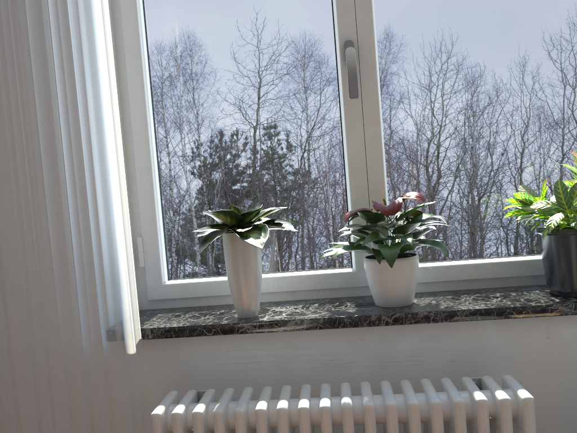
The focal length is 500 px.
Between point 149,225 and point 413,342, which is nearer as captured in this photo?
point 413,342

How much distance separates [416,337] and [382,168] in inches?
20.2

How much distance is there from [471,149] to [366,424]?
88cm

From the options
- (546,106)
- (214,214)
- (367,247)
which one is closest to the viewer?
(214,214)

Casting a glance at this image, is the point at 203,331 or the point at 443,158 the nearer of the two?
the point at 203,331

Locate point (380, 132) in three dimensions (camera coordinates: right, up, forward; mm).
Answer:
(277, 280, 1512)

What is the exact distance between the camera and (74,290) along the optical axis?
1325 millimetres

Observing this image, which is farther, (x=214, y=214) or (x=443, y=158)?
(x=443, y=158)

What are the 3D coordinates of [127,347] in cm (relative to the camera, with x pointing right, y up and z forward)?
(-42, -32, 130)

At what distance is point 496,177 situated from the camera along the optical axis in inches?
60.1

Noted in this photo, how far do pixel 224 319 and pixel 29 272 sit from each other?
0.53m

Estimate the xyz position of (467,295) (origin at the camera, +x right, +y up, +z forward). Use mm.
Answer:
(514, -202, 1432)

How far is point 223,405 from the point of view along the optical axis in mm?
1175

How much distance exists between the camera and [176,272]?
5.35 ft

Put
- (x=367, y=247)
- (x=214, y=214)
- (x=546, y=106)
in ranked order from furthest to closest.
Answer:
(x=546, y=106) > (x=367, y=247) > (x=214, y=214)

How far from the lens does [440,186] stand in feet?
5.06

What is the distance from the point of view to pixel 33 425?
136 centimetres

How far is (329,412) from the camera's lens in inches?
44.3

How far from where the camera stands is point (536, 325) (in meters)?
1.29

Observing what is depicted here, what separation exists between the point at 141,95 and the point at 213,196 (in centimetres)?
39

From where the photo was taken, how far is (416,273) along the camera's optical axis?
4.46 feet

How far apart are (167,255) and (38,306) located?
42 centimetres

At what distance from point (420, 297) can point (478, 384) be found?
30 centimetres
